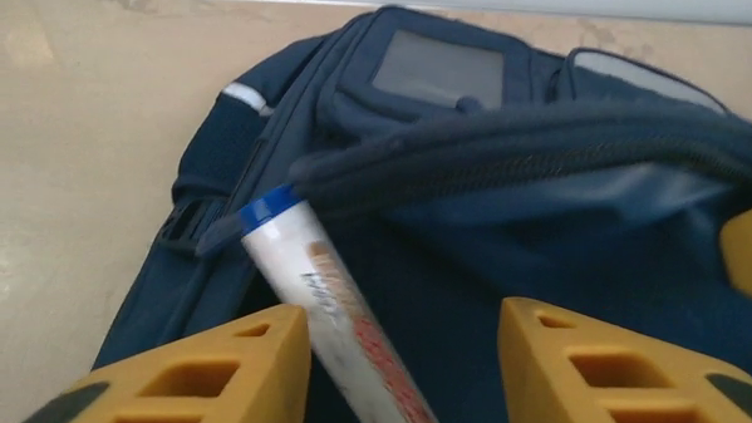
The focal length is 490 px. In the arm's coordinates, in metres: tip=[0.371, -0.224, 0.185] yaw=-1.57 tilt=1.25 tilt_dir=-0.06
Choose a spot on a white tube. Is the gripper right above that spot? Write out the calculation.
White tube: at (330, 299)
Where the gripper would land: (390, 347)
Error right in the picture ≈ -0.014 m
Error up in the picture ≈ 0.005 m
Picture right, in the arm's axes = (cos(yaw), sin(yaw)) = (cos(-1.57), sin(-1.57)) = (0.001, -1.000)
Picture up, in the arm's axes = (-sin(yaw), cos(yaw)) = (1.000, 0.001)
Move = error right × picture right + error up × picture up = -0.014 × (0.001, -1.000) + 0.005 × (1.000, 0.001) = (0.005, 0.014) m
Target = tip + move = (0.371, -0.224) + (0.005, 0.014) = (0.376, -0.210) m
Distance to move = √(0.005² + 0.014²) = 0.015 m
Lined up (within 0.02 m)? 0.015 < 0.02, so yes
